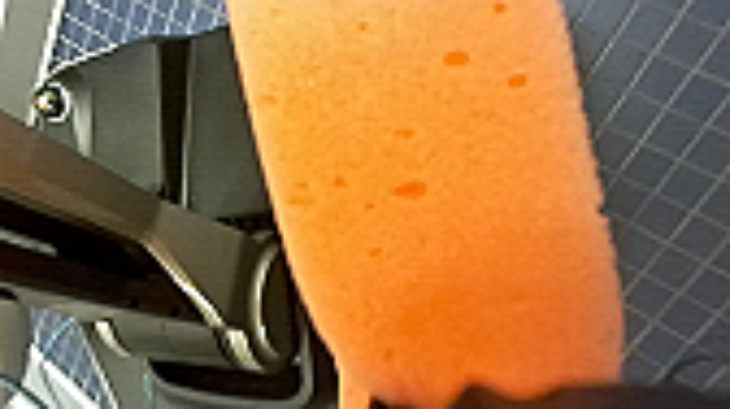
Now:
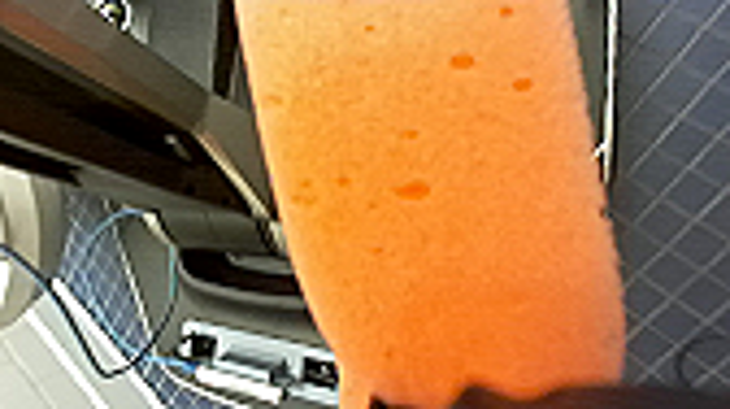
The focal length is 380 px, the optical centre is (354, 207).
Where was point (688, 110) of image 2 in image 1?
[674, 100]
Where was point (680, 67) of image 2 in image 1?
[656, 55]
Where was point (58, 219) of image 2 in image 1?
[16, 326]
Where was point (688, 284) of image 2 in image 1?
[695, 281]
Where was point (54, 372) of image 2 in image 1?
out of view
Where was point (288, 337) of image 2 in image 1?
out of view
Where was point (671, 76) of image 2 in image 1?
[648, 65]
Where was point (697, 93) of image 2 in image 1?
[678, 80]
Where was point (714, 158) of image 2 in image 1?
[705, 147]
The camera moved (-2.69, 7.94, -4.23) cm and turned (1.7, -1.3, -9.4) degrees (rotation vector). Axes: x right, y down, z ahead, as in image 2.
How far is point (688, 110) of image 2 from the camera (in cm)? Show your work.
In image 1: (674, 100)
Lens distortion: small
With the camera's turn undone = (674, 100) rotated by (-1.7, 1.3, 9.4) degrees = (700, 165)
Disparity in y = 165 - 110 = 55 px
Pixels from centre = 165 - 207 = -42 px
Depth = (focal length * move down - pixels from centre * move ahead) / disparity = (380 * 7.94 - (-42) * (-4.23)) / 55 = (3017.2 - 177.66) / 55 = 2839.54 / 55 = 51.6 cm
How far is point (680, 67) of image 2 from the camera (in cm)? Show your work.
In image 1: (656, 55)
Lens distortion: small
With the camera's turn undone = (656, 55) rotated by (-1.7, 1.3, 9.4) degrees = (688, 117)
Disparity in y = 117 - 67 = 50 px
Pixels from centre = 117 - 207 = -90 px
Depth = (focal length * move down - pixels from centre * move ahead) / disparity = (380 * 7.94 - (-90) * (-4.23)) / 50 = (3017.2 - 380.7) / 50 = 2636.5 / 50 = 52.7 cm
